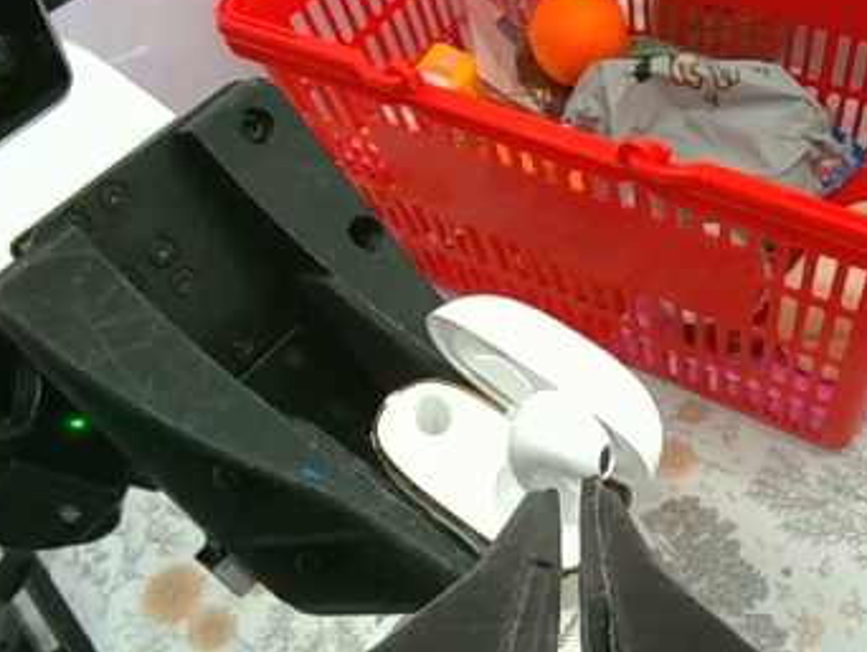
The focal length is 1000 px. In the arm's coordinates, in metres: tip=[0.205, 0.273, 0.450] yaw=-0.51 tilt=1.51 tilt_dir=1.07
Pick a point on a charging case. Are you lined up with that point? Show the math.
Charging case: pixel (591, 422)
Spot straight below the gripper: (569, 509)
Error right in the image ≈ 0.002 m
Error up in the image ≈ 0.024 m
Image right, in the arm's axes = (cos(yaw), sin(yaw)) = (cos(-0.51), sin(-0.51)) = (0.873, -0.488)
Image up, in the arm's axes = (-sin(yaw), cos(yaw)) = (0.488, 0.873)
Move = error right · image right + error up · image up = 0.002 · (0.873, -0.488) + 0.024 · (0.488, 0.873) = (0.013, 0.020) m
Goal = tip + move = (0.205, 0.273) + (0.013, 0.020) = (0.218, 0.293) m
Distance to move = √(0.013² + 0.020²) = 0.024 m
Lined up (within 0.02 m)? 0.024 ≥ 0.02, so no
